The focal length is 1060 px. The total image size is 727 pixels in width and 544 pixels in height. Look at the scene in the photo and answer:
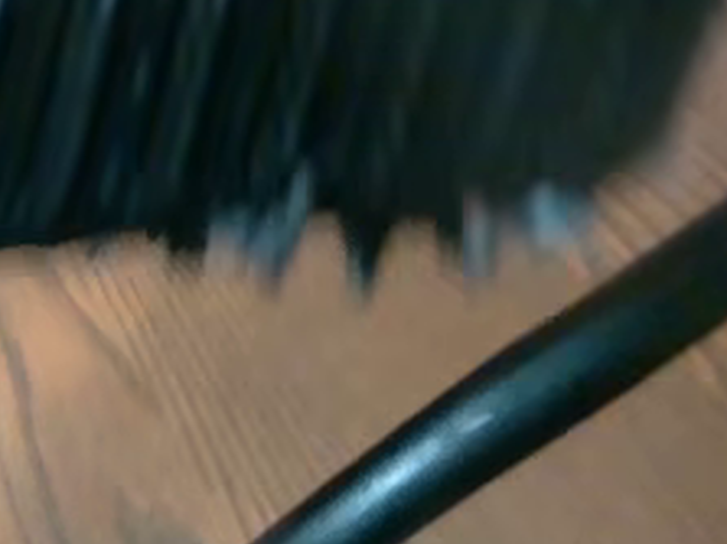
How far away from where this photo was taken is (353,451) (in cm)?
44.9

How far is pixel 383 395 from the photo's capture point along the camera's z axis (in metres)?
0.46

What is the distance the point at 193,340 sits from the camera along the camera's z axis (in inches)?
20.19

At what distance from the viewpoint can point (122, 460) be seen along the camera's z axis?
48.4 cm

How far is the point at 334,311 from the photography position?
495 mm

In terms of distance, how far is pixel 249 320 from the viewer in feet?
1.67

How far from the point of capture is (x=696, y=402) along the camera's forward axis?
41.9 cm

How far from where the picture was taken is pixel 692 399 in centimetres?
42.1
